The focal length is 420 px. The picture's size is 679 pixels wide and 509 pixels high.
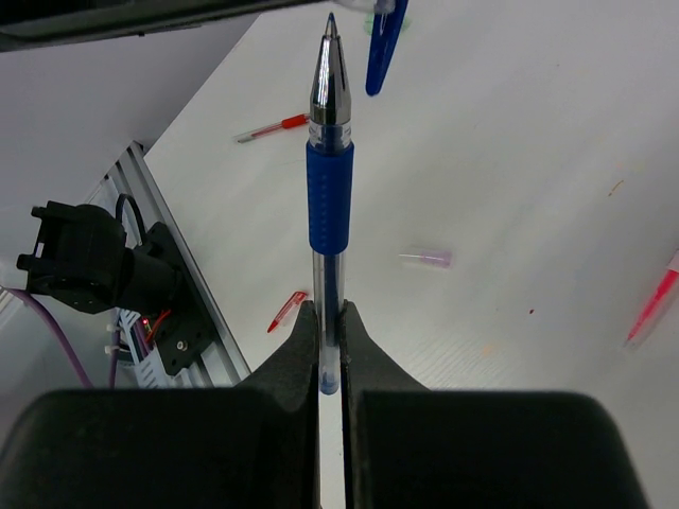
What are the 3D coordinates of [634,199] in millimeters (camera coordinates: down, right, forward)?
(-35, 189, 261)

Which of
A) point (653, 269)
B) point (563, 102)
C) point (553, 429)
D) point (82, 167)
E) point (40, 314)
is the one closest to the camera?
point (553, 429)

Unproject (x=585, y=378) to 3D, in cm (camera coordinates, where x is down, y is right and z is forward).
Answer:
(7.3, 14.7, 24.4)

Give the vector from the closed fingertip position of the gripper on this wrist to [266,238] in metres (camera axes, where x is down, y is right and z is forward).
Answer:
(-0.039, -0.070, 0.277)

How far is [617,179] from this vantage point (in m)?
0.270

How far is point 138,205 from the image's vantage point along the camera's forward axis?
22.85 inches

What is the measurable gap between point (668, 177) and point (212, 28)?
2.002ft

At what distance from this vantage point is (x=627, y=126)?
0.278 metres

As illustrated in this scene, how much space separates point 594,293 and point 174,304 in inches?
15.32

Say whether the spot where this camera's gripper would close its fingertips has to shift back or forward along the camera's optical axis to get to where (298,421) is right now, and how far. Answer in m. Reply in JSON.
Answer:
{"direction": "back", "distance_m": 0.104}

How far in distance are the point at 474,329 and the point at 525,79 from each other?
0.206 m

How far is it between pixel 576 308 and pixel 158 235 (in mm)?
451

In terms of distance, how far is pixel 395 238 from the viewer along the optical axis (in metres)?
0.345

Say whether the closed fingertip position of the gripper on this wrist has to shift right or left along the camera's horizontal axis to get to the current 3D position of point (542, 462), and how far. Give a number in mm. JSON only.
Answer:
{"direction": "right", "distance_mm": 18}

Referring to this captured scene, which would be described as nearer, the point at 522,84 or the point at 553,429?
the point at 553,429

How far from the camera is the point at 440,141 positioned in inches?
13.89

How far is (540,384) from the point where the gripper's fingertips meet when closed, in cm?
17.6

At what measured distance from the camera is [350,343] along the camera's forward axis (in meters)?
0.106

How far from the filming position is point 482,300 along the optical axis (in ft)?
0.954

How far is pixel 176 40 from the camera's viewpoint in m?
0.603

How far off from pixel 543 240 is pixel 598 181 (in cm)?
5.2

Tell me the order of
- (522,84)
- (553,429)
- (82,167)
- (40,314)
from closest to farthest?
(553,429) → (522,84) → (40,314) → (82,167)

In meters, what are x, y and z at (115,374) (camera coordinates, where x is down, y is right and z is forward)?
(0.136, -0.253, 0.467)

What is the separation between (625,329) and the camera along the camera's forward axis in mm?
241

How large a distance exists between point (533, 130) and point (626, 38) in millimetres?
89

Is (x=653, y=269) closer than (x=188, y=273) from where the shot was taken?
Yes

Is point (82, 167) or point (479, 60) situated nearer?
point (479, 60)
